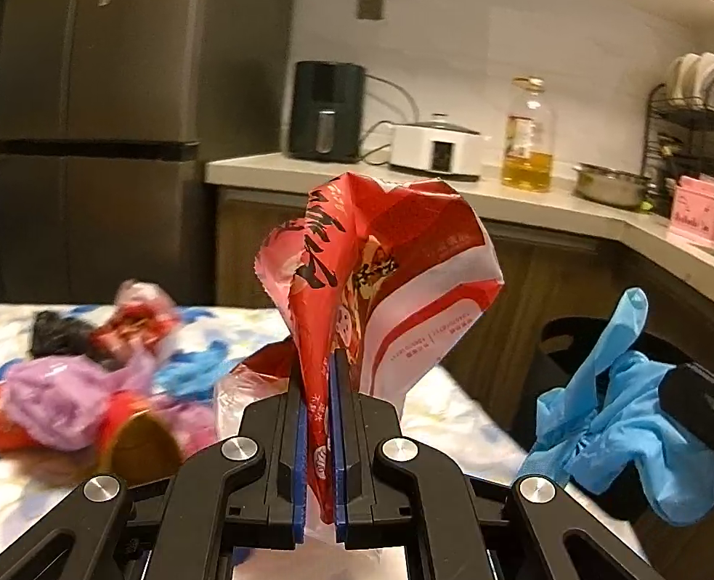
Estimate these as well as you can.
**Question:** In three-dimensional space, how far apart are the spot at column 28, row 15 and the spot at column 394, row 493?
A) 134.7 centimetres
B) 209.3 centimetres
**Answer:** A

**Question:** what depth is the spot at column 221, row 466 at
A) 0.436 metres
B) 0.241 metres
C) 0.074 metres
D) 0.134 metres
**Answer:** C

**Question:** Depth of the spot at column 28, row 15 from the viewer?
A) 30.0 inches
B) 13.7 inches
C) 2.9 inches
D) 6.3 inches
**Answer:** A

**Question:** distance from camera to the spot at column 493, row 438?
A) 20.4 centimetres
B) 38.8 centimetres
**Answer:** B

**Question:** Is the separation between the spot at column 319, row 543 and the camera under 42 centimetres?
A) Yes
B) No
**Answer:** A

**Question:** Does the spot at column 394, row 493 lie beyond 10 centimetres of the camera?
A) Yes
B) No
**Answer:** B

